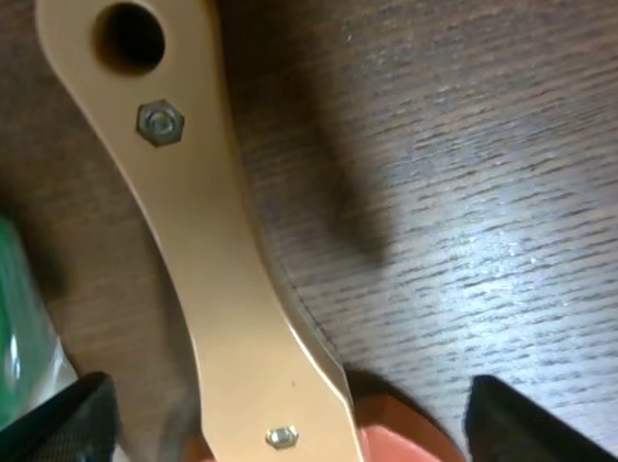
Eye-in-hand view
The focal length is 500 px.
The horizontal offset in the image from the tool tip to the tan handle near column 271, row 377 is 3 mm to the left.
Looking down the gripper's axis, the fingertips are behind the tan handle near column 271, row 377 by 8 mm.
